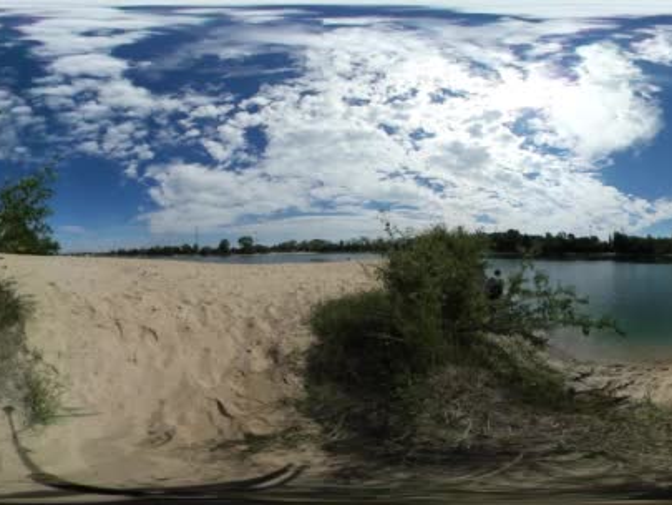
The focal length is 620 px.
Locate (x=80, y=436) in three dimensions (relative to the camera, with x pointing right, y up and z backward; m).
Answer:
(-2.30, -1.65, -5.45)

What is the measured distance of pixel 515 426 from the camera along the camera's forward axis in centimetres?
529

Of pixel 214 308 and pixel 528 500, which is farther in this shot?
pixel 214 308

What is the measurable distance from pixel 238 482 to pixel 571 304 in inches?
171

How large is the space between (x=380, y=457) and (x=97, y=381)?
3227mm

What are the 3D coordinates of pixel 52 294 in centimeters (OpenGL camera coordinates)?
(-369, -55, -787)

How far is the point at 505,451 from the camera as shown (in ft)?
16.3

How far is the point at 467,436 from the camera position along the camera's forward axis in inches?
201

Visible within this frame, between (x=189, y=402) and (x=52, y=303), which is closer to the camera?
(x=189, y=402)

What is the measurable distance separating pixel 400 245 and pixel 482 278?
38.5 inches

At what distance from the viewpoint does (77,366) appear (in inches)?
259

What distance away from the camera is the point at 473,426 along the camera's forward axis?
5.27 meters

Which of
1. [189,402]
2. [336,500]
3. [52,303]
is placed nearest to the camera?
[336,500]

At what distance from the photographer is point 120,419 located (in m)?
5.81

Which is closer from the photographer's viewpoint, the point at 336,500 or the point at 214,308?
the point at 336,500

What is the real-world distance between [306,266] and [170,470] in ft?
33.0

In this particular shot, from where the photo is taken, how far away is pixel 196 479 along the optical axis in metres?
4.26

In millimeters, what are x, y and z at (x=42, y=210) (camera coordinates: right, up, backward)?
(-3769, 541, -7758)

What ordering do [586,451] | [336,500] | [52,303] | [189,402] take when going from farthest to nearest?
1. [52,303]
2. [189,402]
3. [586,451]
4. [336,500]

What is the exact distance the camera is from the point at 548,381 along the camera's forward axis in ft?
22.2

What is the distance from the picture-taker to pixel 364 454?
199 inches

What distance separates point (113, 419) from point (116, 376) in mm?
816

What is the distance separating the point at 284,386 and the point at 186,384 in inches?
41.7
